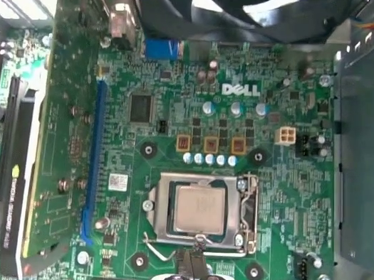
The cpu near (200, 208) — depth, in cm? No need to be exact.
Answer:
18 centimetres
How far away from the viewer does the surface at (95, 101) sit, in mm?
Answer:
188 millimetres
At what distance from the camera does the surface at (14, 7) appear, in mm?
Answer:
185 millimetres
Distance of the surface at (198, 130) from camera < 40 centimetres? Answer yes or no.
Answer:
yes
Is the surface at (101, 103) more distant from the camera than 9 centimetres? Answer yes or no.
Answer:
yes
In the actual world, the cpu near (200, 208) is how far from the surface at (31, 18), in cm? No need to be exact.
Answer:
18 centimetres
